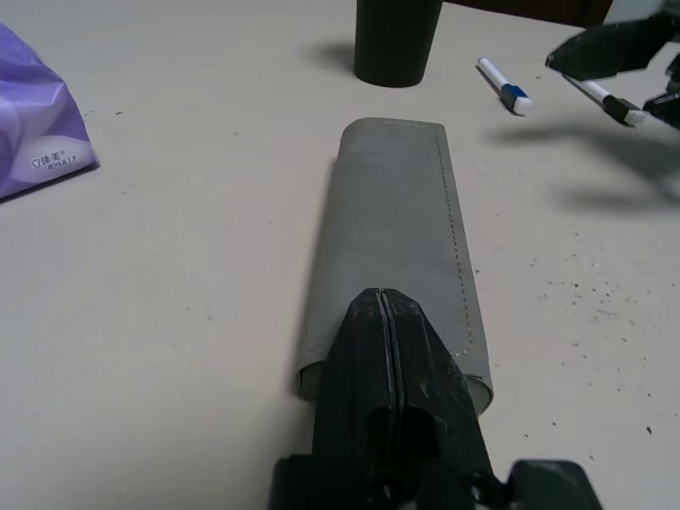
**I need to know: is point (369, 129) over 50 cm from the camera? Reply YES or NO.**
NO

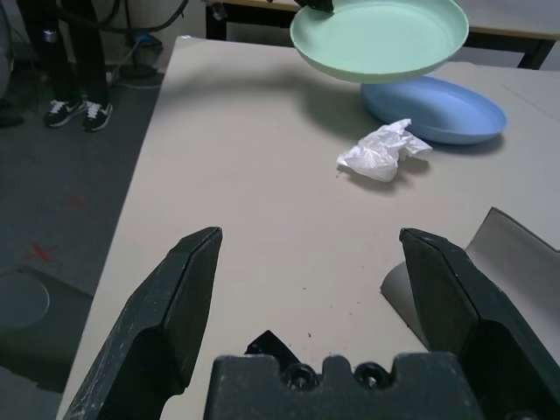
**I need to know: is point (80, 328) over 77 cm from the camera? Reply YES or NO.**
NO

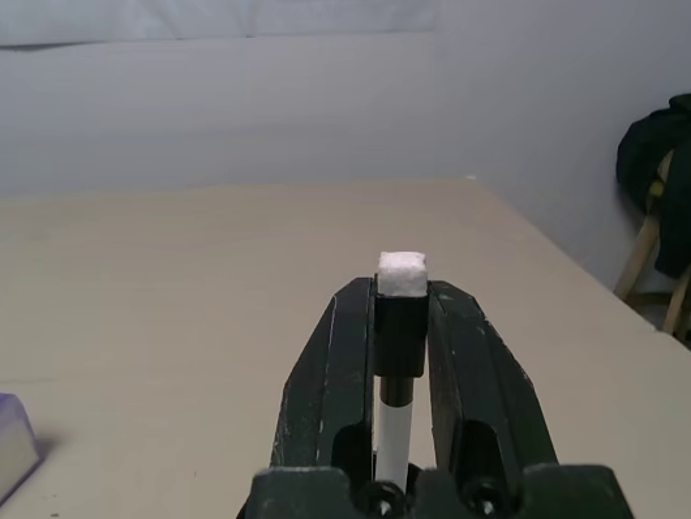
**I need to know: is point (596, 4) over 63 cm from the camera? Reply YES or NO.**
YES

